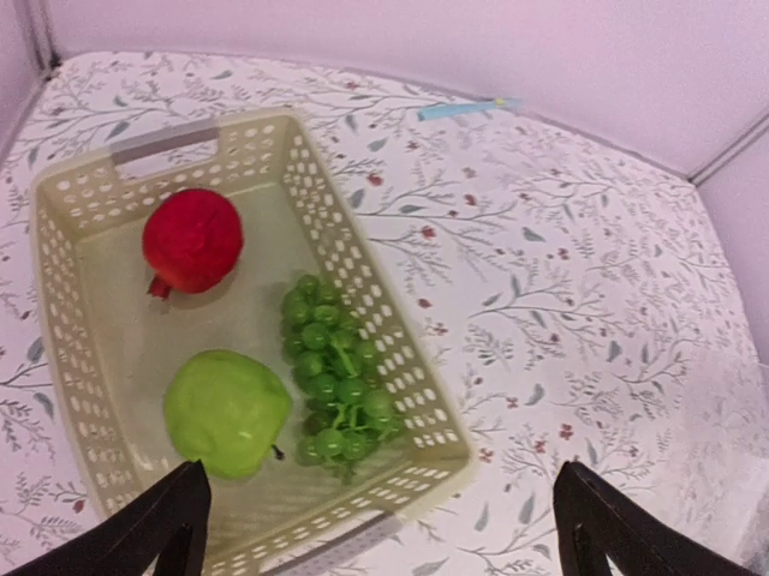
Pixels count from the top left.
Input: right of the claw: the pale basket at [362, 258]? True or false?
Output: false
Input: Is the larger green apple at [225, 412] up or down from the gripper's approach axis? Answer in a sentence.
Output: It's down in the gripper's frame.
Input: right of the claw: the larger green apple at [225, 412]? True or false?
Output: false
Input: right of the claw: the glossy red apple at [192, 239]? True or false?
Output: false
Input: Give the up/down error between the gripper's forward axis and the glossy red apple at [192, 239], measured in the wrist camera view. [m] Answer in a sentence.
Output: Moving 0.008 m up aligns it.
